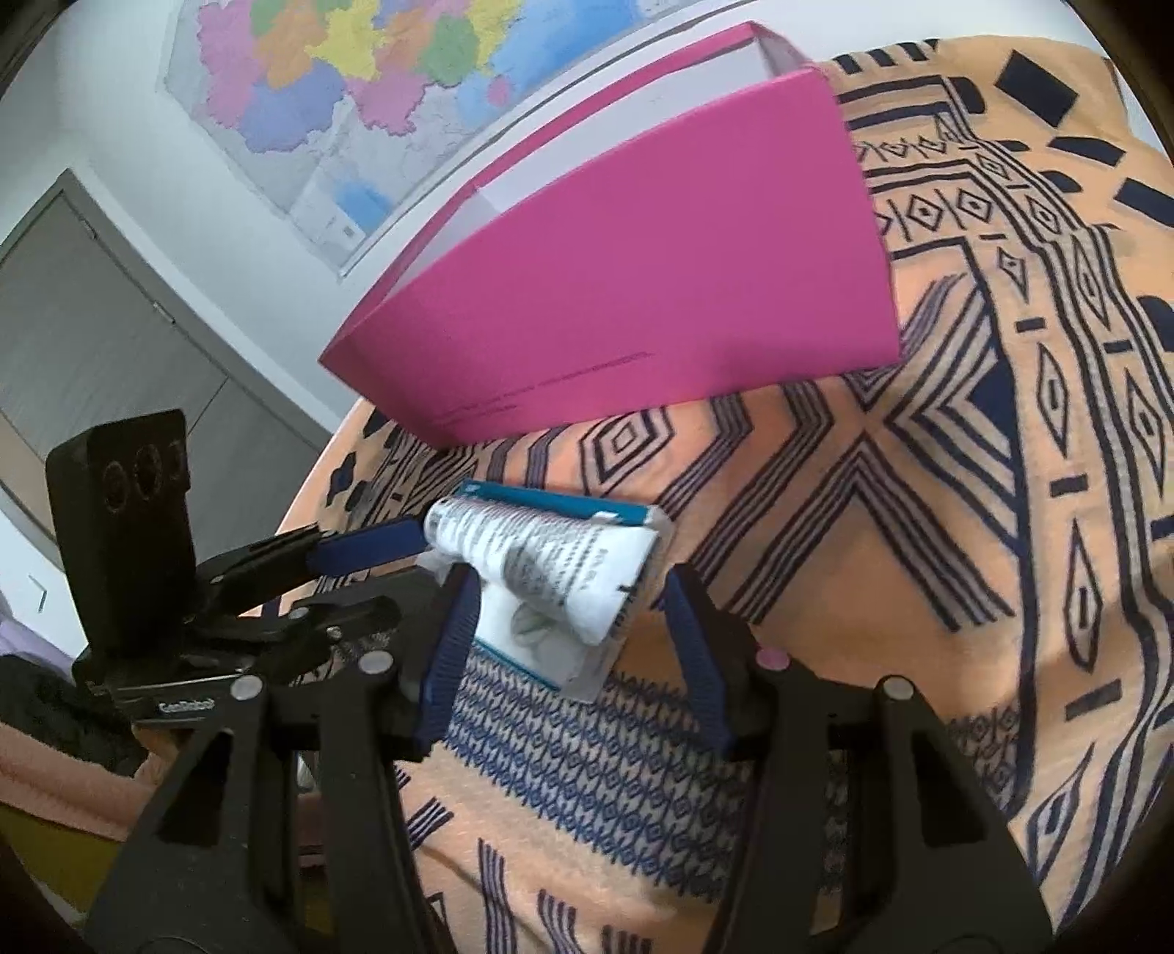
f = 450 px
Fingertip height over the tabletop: 2.6 cm
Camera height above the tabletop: 12.3 cm
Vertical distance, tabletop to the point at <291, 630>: 7.7 cm
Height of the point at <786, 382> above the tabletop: 0.0 cm
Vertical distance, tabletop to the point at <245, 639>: 8.7 cm
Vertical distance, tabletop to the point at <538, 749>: 0.0 cm
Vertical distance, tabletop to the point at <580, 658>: 1.8 cm
